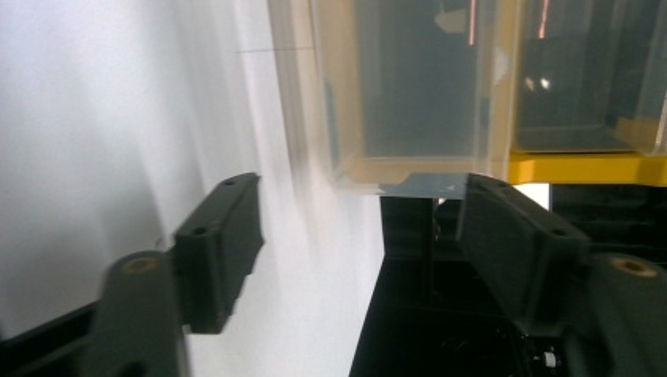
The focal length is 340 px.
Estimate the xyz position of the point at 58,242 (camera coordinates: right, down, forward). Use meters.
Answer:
(-0.059, 0.012, 0.073)

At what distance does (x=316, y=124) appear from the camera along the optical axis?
0.720 ft

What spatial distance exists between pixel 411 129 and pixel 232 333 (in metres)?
0.16

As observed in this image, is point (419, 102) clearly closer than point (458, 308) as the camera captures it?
Yes

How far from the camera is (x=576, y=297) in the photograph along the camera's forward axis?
2.65 inches

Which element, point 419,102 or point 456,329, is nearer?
point 419,102

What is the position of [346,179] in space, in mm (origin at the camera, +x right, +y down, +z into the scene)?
(10, -6, 247)

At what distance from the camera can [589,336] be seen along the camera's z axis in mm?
61

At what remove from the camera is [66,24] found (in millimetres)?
74

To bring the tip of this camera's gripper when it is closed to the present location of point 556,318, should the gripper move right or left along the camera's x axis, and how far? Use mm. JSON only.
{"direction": "right", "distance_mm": 38}

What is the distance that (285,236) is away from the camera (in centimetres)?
17.9

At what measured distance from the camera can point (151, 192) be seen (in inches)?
3.79

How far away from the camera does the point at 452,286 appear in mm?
1228

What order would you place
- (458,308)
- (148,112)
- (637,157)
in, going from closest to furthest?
(148,112) < (637,157) < (458,308)

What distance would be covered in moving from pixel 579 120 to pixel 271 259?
238mm

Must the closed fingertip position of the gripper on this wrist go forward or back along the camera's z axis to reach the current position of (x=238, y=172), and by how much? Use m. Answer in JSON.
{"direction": "forward", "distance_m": 0.025}

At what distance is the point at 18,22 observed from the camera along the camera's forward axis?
0.07m

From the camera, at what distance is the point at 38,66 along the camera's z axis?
0.07m

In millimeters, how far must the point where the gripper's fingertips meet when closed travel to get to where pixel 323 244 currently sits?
129

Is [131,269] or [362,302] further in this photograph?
[362,302]

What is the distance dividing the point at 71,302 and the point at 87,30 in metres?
0.06

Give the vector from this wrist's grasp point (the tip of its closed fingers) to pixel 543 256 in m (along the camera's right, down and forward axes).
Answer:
(0.034, 0.008, -0.043)

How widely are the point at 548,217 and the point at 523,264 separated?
0.01 m

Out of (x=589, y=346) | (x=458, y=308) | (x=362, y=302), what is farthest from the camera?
(x=458, y=308)

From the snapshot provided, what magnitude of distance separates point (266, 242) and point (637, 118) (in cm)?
23.4

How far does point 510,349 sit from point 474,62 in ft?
4.04

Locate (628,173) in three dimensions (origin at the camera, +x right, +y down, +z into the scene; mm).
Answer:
(172, -9, 198)
